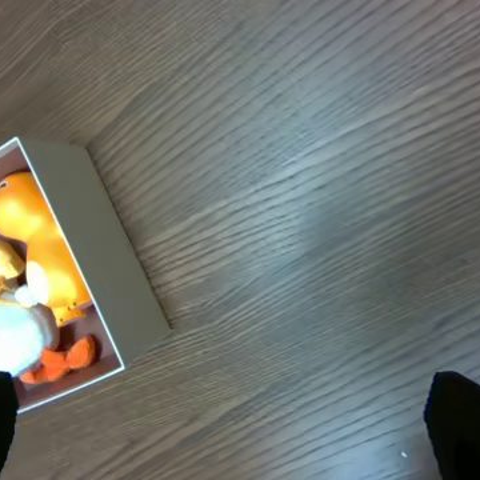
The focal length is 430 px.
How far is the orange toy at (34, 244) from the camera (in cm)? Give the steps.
Physical size ≈ 13.1 cm
Opposite edges: (4, 181), (70, 320)
Size in pixels = √((70 − 4)² + (320 − 181)²) = 154 px
Depth = focal length × physical size / size in pixels = 430 × 13.1 / 154 = 36.6 cm
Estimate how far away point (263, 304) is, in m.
0.375
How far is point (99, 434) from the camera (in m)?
0.440
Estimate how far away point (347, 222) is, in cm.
34.7
